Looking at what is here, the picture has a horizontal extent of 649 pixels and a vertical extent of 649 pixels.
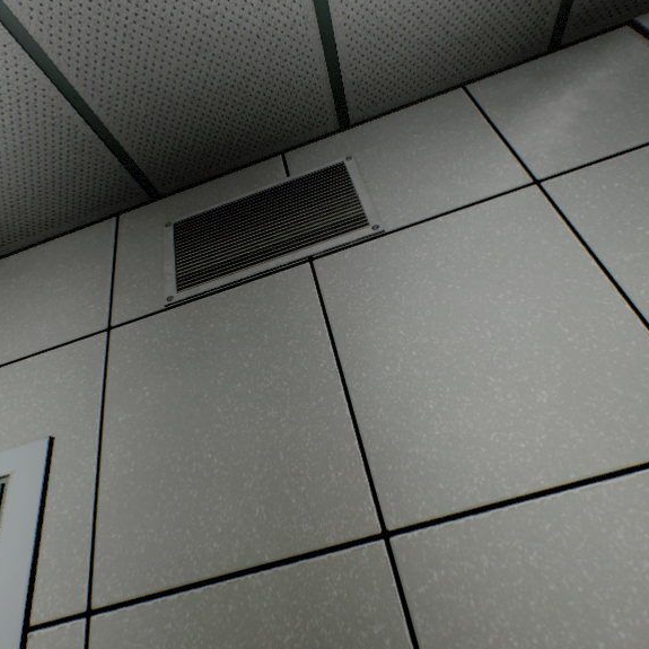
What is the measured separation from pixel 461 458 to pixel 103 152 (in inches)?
73.7

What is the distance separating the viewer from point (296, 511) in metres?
1.06

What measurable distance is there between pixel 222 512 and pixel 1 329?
1.47m

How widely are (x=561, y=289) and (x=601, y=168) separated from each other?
56cm

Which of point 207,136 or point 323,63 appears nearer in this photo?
point 323,63

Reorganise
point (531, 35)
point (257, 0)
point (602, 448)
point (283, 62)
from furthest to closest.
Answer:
1. point (531, 35)
2. point (283, 62)
3. point (257, 0)
4. point (602, 448)

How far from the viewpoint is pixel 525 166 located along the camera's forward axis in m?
1.44

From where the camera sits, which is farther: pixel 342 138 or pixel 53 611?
pixel 342 138

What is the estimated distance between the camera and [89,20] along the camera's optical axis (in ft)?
4.08

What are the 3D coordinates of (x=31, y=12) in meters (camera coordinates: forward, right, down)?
(1.20, -0.95, -1.01)

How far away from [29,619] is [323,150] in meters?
2.07

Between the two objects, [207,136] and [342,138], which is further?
[342,138]

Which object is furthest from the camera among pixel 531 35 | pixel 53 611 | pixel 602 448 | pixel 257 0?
pixel 531 35

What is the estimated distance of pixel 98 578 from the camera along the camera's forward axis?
1.10m

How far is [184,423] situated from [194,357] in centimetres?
25

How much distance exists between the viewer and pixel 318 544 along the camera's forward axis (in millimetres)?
1005

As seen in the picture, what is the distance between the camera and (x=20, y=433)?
55.8 inches

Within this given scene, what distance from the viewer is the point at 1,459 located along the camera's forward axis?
1.36 meters

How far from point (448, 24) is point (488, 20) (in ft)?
0.58

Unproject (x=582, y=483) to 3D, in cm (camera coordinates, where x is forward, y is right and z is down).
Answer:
(93, 67, 42)

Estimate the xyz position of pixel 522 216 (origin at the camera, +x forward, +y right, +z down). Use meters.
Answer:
(1.34, 0.73, -0.40)

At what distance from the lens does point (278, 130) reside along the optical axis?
170cm

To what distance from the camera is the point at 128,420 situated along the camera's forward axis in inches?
52.5
